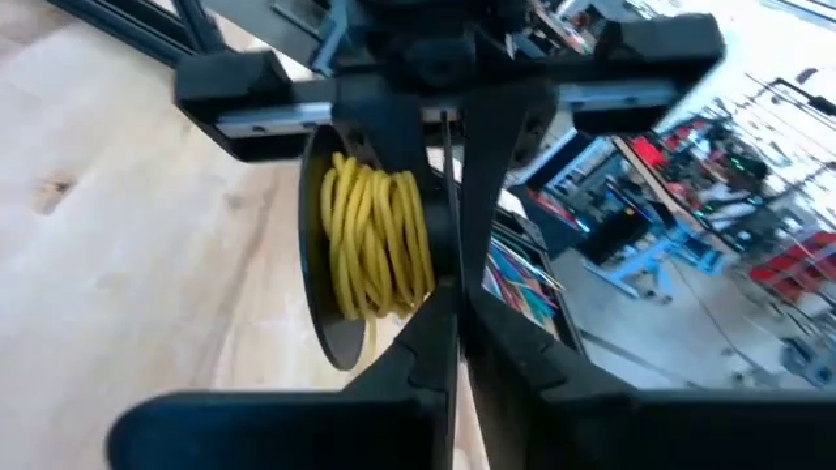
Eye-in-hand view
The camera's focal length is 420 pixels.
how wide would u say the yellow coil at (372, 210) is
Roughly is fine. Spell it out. Three centimetres.
